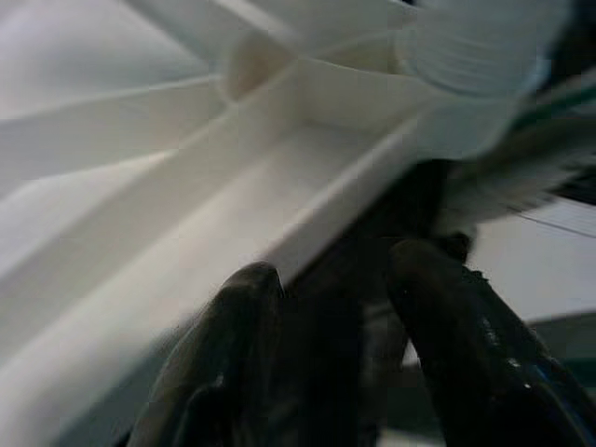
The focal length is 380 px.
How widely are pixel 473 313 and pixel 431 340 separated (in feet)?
0.042

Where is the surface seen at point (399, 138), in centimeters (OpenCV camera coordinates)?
(3.7, -3.3, 14.6)

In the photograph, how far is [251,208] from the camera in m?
0.144

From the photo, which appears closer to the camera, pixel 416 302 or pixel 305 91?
pixel 416 302

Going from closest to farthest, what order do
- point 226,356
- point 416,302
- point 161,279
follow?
point 226,356, point 416,302, point 161,279

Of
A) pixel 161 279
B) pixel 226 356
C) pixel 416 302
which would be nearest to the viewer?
pixel 226 356

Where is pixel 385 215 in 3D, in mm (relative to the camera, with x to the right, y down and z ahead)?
(32, -3, 146)

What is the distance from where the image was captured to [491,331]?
6.2 centimetres

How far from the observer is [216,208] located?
145 mm

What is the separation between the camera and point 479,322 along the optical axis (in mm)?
64

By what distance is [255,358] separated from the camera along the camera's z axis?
70 mm

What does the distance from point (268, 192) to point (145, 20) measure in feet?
0.425

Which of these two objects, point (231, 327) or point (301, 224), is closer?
point (231, 327)

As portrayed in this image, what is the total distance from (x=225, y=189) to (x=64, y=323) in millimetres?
70

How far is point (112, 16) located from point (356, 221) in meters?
0.175

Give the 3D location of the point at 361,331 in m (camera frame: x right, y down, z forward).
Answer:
(0.020, 0.036, 0.127)

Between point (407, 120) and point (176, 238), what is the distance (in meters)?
0.101

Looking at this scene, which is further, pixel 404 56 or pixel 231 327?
pixel 404 56

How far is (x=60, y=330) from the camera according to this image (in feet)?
0.378

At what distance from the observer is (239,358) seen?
6.4 centimetres

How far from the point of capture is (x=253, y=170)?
15.3 cm

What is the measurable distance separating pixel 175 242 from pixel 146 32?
0.129 meters

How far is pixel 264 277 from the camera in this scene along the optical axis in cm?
8.6
